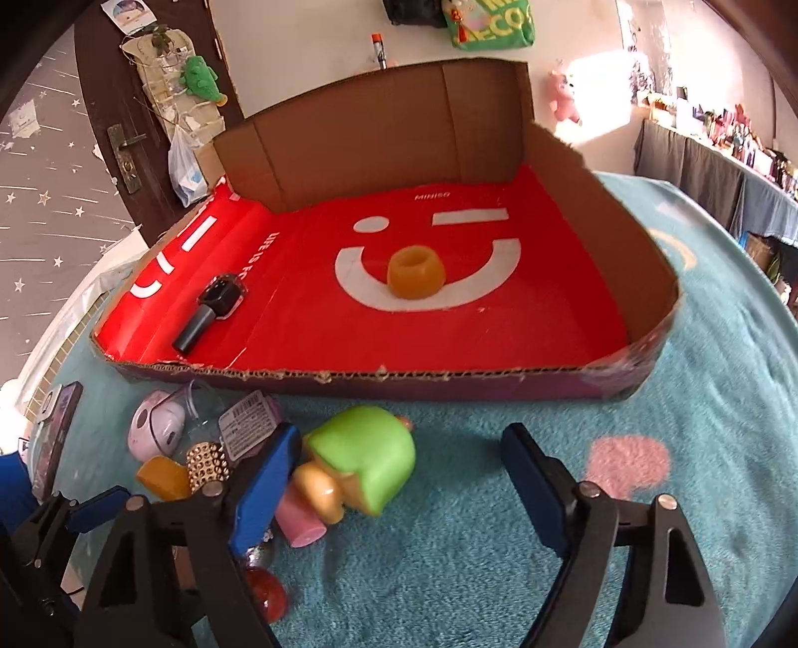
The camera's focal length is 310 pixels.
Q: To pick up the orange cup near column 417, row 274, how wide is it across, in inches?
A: ~1.4 inches
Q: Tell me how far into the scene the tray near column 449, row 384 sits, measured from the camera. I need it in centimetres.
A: ~10.2 centimetres
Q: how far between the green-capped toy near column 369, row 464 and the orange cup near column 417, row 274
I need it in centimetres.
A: ~11.3 centimetres
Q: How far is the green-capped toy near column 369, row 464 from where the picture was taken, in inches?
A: ~3.8 inches
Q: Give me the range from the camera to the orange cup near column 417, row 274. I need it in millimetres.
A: ~173 millimetres
